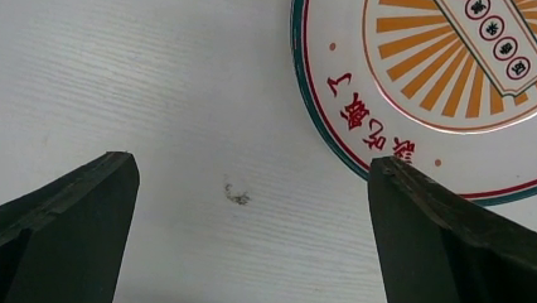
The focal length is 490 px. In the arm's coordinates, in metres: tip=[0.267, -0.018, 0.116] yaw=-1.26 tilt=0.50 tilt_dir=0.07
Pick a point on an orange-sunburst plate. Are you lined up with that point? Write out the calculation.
Orange-sunburst plate: pixel (488, 5)
Spot straight below the gripper: (231, 62)
Gap right in the picture: about 0.120 m
Gap up in the picture: about 0.029 m
Picture right, in the arm's axes = (cos(yaw), sin(yaw)) = (cos(-1.26), sin(-1.26)) = (0.306, -0.952)
Picture up, in the arm's axes = (-sin(yaw), cos(yaw)) = (0.952, 0.306)
Move = gap right * picture right + gap up * picture up = 0.120 * (0.306, -0.952) + 0.029 * (0.952, 0.306) = (0.064, -0.105) m
Target = tip + move = (0.267, -0.018) + (0.064, -0.105) = (0.331, -0.123) m
Length of the move = sqrt(0.064^2 + (-0.105)^2) = 0.123 m
Lined up (within 0.02 m)? 0.123 >= 0.02, so no
